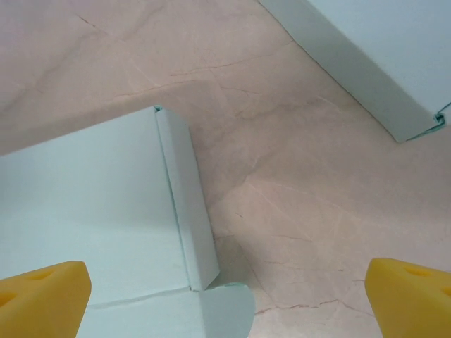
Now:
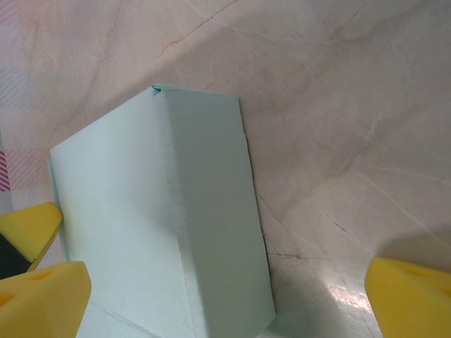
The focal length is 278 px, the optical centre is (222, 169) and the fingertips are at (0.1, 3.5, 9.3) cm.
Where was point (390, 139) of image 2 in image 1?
[263, 167]
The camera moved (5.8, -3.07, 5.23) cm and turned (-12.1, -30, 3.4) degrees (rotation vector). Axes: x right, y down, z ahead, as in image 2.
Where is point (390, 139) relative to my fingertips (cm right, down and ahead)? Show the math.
In image 1: (263, 167)
Lens distortion: small
Corrected for the turn = (263, 167) rotated by (12.1, 30, -3.4) degrees = (445, 89)
Disparity in x = 445 - 390 = 55 px
Pixels from centre = 445 - 222 = 223 px
Depth = (focal length * move right - pixels from centre * move ahead) / disparity = (278 * 5.8 - 223 * 5.23) / 55 = (1612.4 - 1166.29) / 55 = 446.11 / 55 = 8.1 cm
Right of the camera = (x - centre x) * depth / focal length = (390 - 222) * 8.1 / 278 = 4.9 cm
Down from the camera = (y - centre y) * depth / focal length = (139 - 169) * 8.1 / 278 = -0.9 cm
Offset = (right, down, depth) - fingertips = (4.9, -0.9, 8.1) - (0.1, 3.5, 9.3) = (4.8, -4.4, -1.2) cm
Would closing now pinch that exact spot? no
